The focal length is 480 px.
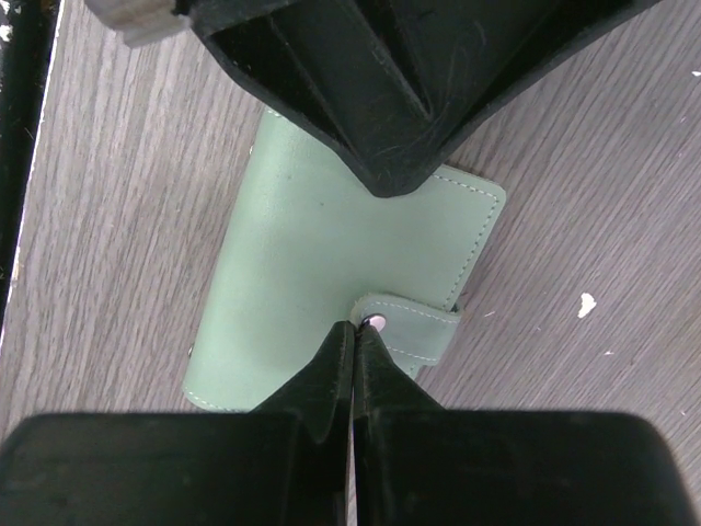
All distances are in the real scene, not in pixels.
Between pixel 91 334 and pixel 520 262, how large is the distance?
0.153 metres

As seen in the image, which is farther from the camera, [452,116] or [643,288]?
[643,288]

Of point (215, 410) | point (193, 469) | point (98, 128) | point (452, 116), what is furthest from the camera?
point (215, 410)

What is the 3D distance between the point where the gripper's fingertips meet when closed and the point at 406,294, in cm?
2.0

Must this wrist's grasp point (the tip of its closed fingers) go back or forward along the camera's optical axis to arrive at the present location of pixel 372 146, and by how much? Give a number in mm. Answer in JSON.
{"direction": "back", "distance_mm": 37}

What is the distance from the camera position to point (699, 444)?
0.212 meters

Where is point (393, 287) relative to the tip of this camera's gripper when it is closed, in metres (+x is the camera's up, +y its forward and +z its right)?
(0.012, 0.001, 0.013)

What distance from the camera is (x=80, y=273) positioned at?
0.157 metres

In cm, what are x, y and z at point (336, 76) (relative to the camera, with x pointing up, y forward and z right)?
(3.7, 9.3, -0.3)

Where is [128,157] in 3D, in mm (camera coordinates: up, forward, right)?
(31, 142, -66)

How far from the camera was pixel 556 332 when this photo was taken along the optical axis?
0.588 ft

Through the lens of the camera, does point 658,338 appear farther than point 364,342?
Yes

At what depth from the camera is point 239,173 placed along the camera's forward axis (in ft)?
0.479

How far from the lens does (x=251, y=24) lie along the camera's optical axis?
0.076 metres

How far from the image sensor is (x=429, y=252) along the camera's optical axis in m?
0.147

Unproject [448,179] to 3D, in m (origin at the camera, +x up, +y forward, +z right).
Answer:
(0.025, 0.141, 0.029)

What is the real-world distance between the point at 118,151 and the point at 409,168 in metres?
0.086

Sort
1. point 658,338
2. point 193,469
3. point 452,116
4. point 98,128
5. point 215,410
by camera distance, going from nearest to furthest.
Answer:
point 193,469 < point 452,116 < point 98,128 < point 215,410 < point 658,338

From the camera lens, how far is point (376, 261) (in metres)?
0.146

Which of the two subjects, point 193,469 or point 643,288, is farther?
point 643,288

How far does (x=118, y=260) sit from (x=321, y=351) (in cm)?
8.6

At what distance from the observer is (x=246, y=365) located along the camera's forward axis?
0.157 meters

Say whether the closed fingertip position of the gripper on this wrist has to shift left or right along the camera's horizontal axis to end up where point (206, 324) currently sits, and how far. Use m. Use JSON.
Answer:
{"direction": "left", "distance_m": 0.047}

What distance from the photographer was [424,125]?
4.15 inches

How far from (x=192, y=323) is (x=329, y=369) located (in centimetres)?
8.7

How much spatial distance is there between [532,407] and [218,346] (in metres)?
0.130

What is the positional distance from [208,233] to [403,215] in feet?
0.206
